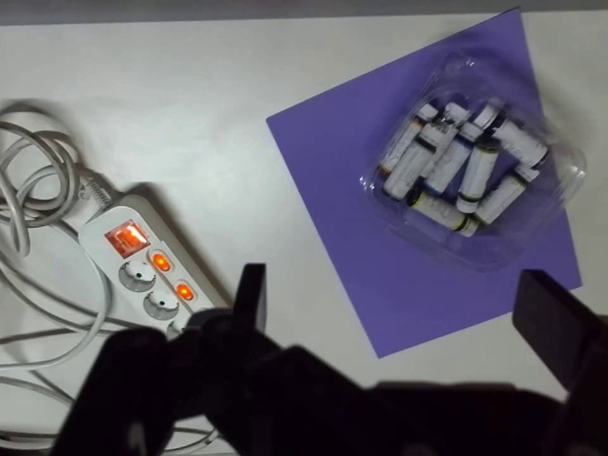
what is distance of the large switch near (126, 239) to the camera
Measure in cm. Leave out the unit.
47.4
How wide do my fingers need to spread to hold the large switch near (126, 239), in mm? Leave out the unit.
36
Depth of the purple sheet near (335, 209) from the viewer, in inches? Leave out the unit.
19.9
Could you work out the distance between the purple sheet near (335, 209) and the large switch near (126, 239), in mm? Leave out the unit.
220
